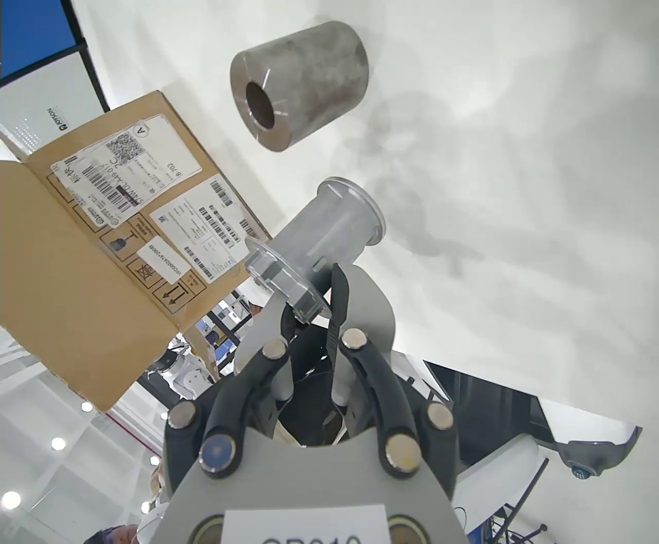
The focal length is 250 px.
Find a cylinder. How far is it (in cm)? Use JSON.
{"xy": [294, 84], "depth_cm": 9.0}
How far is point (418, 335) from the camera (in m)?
0.233
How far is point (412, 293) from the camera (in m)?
0.199
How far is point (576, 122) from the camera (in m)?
0.071
